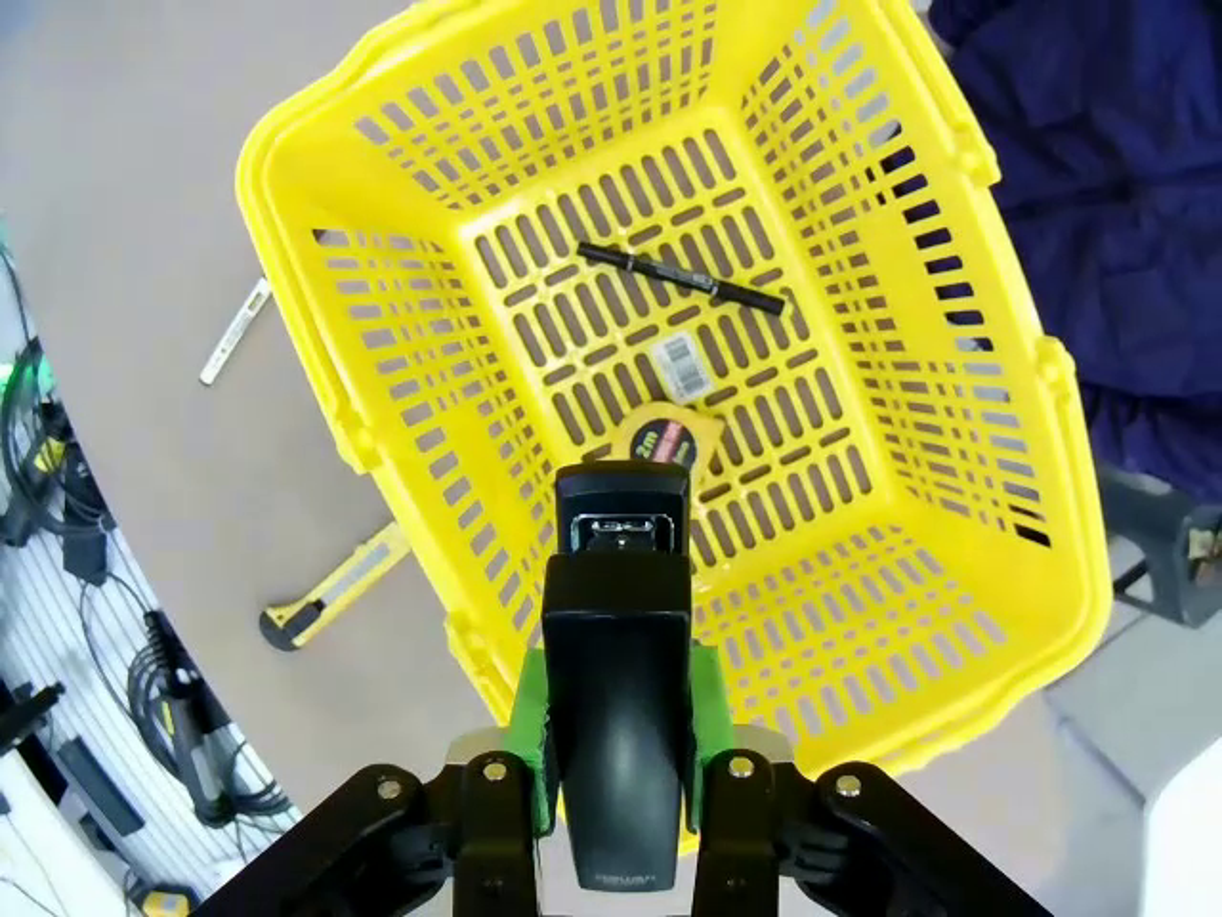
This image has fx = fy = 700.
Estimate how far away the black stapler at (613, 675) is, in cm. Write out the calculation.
Real size ≈ 2.5 cm
Opposite edges: (546, 678), (691, 673)
Apparent size = √((691 - 546)² + (678 - 673)²) = 145 px
Depth = focal length · real size / apparent size = 700 · 2.5 / 145 = 12.1 cm
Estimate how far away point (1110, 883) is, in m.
1.653
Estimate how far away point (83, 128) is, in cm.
38.3
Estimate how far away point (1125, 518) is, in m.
1.087
